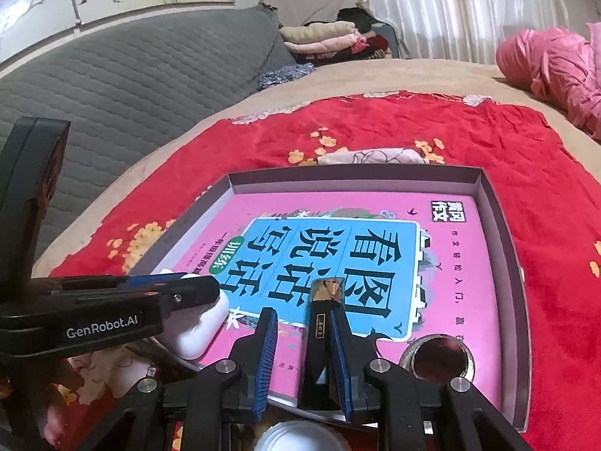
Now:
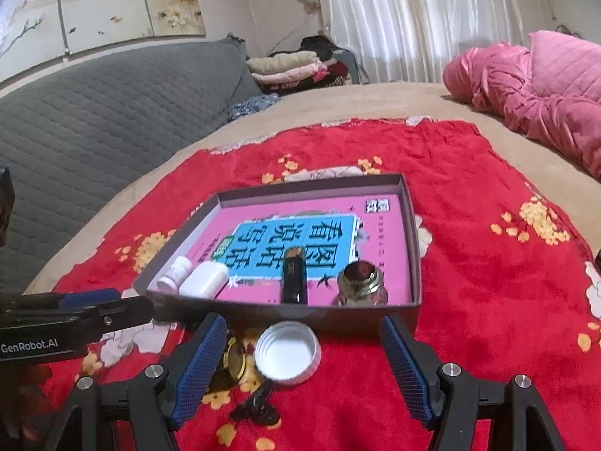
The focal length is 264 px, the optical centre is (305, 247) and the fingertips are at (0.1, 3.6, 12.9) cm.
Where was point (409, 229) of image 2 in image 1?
[500, 259]
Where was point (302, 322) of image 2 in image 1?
[328, 427]
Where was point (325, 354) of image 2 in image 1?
out of view
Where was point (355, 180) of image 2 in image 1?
[414, 170]
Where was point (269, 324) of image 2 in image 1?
[278, 419]
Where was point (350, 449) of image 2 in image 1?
out of view
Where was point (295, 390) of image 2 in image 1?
out of view
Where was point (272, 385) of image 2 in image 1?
out of view
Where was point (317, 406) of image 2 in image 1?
out of view
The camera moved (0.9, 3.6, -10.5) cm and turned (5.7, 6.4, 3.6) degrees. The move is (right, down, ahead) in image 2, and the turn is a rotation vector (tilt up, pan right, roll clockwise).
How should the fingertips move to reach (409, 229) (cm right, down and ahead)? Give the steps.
In image 1: (500, 259)
Lens distortion: too large to triangulate
Estimated depth: about 26.3 cm
Right of the camera: about 10.9 cm
Down from the camera: about -1.9 cm
Offset = (right, down, depth) - fingertips = (10.9, -1.9, 26.3) - (0.1, 3.6, 12.9) = (10.8, -5.5, 13.4) cm
Is that point where the fingertips would close? no
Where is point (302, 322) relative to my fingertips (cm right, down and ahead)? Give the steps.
In image 1: (328, 427)
Lens distortion: too large to triangulate
Estimated depth: about 20.4 cm
Right of the camera: about -0.2 cm
Down from the camera: about 6.0 cm
Offset = (right, down, depth) - fingertips = (-0.2, 6.0, 20.4) - (0.1, 3.6, 12.9) = (-0.3, 2.4, 7.5) cm
Is that point where the fingertips would close? no
